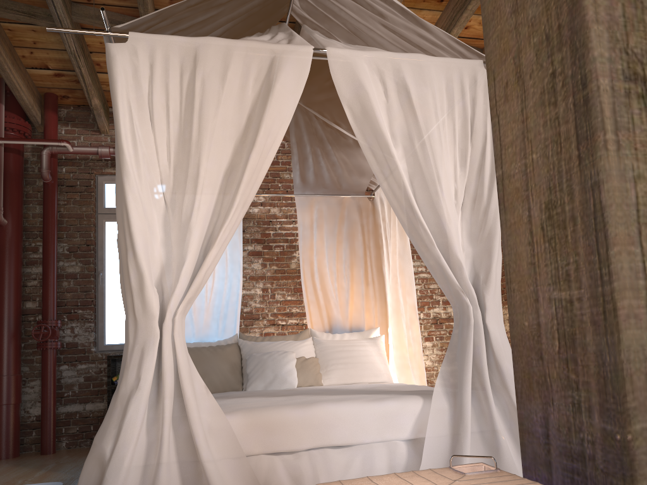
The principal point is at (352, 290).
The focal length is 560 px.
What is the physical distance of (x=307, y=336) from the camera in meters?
4.57

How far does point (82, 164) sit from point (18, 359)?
1983mm

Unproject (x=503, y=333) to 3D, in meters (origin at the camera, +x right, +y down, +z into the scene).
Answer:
(0.71, 0.20, 2.57)

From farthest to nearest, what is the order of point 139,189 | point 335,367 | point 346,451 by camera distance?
1. point 335,367
2. point 346,451
3. point 139,189

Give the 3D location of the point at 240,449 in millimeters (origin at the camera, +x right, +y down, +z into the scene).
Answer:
(-444, 642, 2245)

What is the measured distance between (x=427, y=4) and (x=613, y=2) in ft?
13.6

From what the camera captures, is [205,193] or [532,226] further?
[205,193]

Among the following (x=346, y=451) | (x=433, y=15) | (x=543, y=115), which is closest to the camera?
(x=543, y=115)

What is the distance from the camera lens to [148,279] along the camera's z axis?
218 centimetres

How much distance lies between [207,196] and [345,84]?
82cm

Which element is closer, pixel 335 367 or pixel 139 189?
pixel 139 189

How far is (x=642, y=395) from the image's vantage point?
725 millimetres

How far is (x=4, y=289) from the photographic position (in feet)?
16.3

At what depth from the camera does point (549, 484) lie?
0.90 m

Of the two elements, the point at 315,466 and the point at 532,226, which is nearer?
the point at 532,226

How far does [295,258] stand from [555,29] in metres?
5.19

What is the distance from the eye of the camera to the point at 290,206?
19.8ft

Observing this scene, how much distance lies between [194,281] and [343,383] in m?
2.20

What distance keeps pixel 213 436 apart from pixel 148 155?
1181 millimetres

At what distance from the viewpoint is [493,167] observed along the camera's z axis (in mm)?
2625

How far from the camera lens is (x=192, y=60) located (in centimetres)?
237

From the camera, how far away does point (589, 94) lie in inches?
30.6

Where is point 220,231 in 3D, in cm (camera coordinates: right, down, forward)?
(-54, -24, 229)
